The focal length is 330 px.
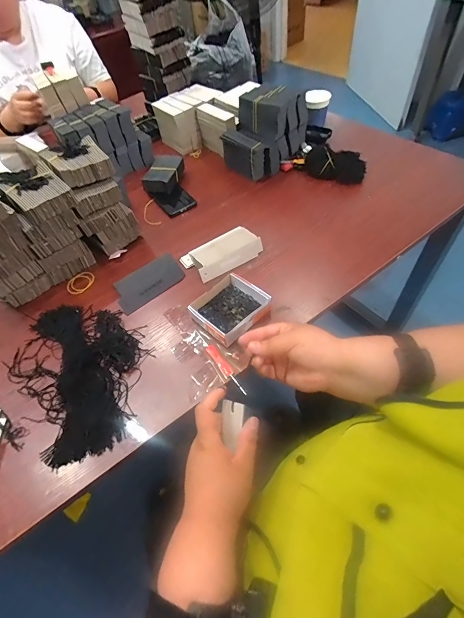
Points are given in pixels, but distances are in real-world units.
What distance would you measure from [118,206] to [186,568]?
1.985ft

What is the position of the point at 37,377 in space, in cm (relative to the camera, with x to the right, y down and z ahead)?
(-32.8, 11.6, 54.9)

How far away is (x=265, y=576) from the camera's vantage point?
306mm

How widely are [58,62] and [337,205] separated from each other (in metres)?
1.12

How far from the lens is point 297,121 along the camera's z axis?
793mm

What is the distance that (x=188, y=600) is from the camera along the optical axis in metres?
0.27

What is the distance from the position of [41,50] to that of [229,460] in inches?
56.77

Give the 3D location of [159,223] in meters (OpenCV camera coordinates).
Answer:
(-0.174, -0.205, 0.777)

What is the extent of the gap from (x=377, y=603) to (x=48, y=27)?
158.7 cm

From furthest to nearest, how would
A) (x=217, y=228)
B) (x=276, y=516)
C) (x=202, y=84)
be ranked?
1. (x=202, y=84)
2. (x=217, y=228)
3. (x=276, y=516)

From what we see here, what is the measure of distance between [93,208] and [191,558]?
0.59m

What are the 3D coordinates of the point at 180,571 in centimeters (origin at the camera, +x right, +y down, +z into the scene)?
(-4.6, 23.4, 29.0)

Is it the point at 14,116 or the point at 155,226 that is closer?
the point at 155,226

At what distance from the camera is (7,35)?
3.481ft

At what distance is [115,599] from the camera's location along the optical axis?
3.094 ft

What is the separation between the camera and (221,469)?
1.089ft

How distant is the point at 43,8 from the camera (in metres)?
1.06

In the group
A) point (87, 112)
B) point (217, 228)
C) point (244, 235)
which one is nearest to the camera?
point (244, 235)

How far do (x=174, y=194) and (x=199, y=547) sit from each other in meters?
0.73

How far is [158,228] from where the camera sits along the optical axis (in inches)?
30.22

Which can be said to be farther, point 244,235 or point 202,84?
point 202,84

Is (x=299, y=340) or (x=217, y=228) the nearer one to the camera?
(x=299, y=340)

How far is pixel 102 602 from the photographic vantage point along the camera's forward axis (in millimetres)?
945
